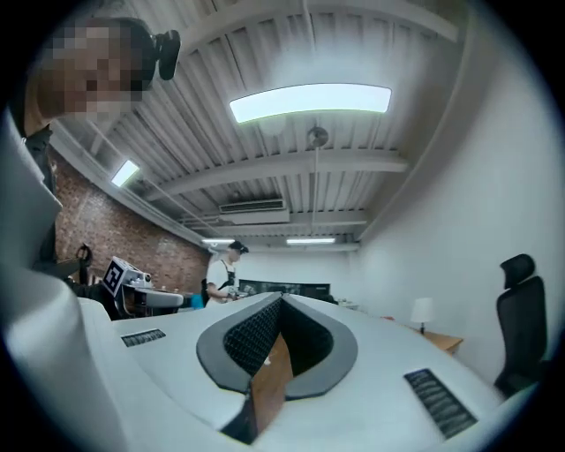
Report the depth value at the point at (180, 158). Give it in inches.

Looks like 108.4 in.

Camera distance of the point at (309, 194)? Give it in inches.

Around 161.5 in.

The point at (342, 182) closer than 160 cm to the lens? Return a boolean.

False

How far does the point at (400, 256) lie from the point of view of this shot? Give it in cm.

The point at (400, 256) sits about 291.1 cm away.

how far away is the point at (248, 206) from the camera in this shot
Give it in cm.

Roughly 400.5 cm.

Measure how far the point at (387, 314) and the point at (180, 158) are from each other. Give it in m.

That's roughly 7.679 m.

